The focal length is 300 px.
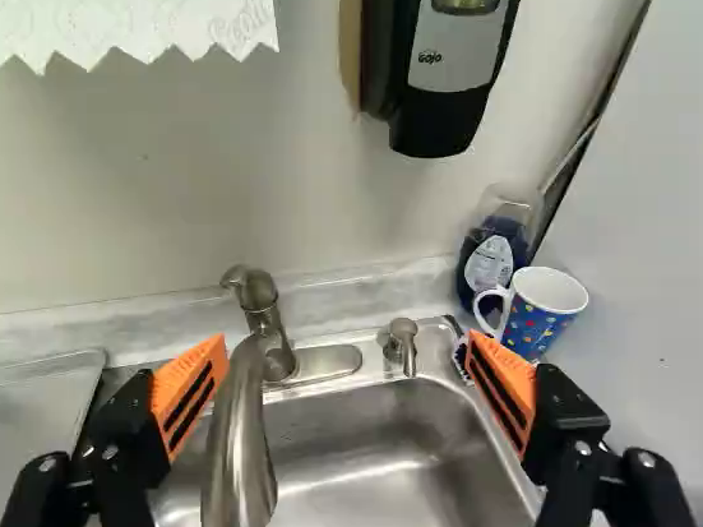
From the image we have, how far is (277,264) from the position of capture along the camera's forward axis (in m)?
0.472

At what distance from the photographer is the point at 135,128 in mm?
316

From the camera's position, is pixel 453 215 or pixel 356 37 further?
pixel 453 215

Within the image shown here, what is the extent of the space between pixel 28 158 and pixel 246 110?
23.4 centimetres

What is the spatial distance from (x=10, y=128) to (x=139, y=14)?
297 mm

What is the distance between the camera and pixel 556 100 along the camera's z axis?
1.285 ft

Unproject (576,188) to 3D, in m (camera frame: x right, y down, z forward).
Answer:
(0.293, -0.098, 0.404)

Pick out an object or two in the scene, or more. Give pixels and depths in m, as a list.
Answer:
- pale wall (116, 206): 0.360 m
- spotted mug (536, 317): 0.390 m
- faucet (235, 447): 0.201 m

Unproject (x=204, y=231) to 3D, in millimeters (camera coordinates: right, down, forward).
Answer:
(-199, -43, 409)

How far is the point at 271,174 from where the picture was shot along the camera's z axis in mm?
382

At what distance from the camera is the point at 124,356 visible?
0.471 m

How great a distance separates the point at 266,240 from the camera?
1.445 ft

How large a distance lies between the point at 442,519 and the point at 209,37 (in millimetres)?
649

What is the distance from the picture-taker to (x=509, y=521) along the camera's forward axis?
36.0cm

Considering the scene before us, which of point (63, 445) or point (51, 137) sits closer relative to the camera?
point (51, 137)

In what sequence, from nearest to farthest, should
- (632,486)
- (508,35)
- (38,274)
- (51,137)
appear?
(632,486) → (508,35) → (51,137) → (38,274)

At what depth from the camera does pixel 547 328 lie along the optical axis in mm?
395

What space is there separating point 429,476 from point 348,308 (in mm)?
321
